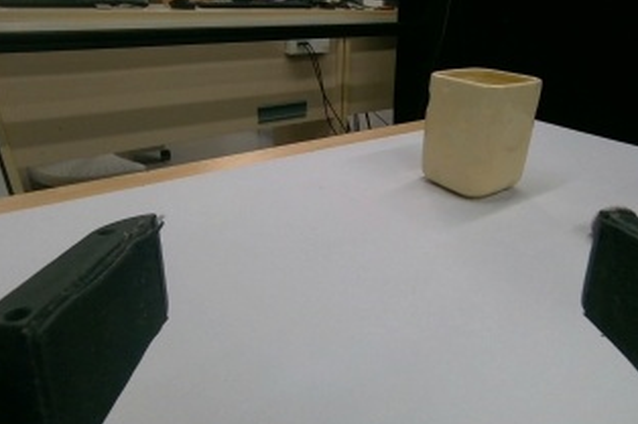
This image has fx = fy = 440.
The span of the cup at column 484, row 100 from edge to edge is 4 inches.
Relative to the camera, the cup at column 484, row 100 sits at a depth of 15 inches.
